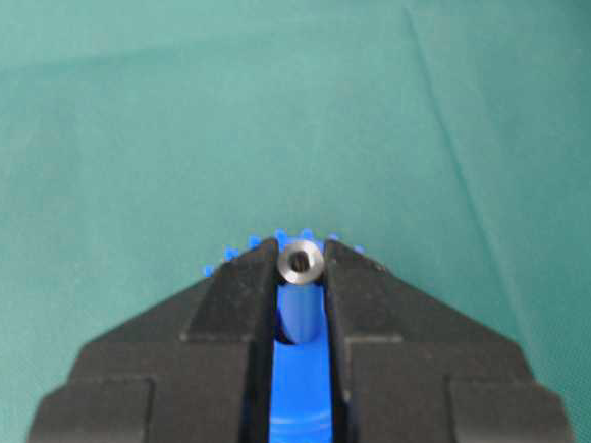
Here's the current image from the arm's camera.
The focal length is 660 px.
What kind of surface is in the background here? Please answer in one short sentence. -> It is a green cloth with some creases in it.
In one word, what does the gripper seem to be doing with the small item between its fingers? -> Holding
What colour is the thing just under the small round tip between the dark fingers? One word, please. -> Blue
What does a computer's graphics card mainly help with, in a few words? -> Drawing images on the screen
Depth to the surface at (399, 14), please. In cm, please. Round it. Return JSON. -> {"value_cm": 31}
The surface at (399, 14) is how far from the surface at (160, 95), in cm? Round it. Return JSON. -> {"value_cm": 12}
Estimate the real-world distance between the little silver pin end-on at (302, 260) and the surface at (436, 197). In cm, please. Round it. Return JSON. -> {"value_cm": 12}
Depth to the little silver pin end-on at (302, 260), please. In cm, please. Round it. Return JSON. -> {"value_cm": 16}
